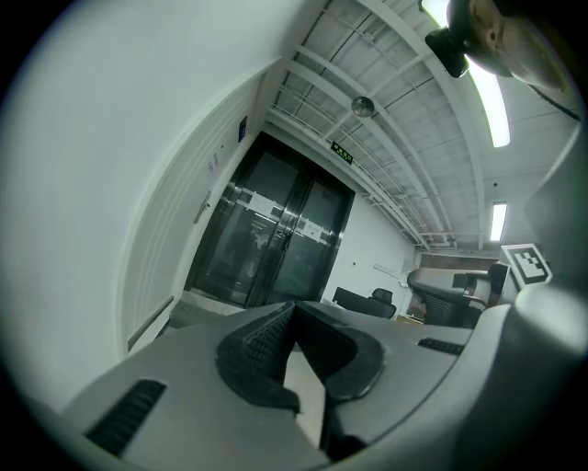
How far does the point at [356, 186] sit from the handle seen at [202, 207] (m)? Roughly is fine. approx. 2.4 m
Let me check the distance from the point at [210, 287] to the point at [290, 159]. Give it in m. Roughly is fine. approx. 2.1 m
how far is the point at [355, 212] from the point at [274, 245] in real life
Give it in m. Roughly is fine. approx. 1.5 m
